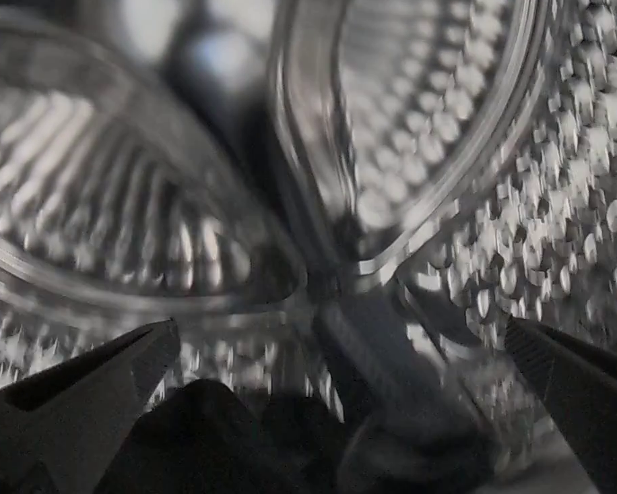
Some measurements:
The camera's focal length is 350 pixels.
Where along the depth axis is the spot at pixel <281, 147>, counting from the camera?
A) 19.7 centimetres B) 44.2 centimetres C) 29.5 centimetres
A
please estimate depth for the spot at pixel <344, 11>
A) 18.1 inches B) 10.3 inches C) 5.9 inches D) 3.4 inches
C
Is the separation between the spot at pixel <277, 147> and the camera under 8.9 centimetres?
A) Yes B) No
B
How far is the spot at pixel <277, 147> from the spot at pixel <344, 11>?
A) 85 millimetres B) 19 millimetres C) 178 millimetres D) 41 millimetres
A
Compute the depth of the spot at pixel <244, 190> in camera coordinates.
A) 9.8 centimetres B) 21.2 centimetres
B
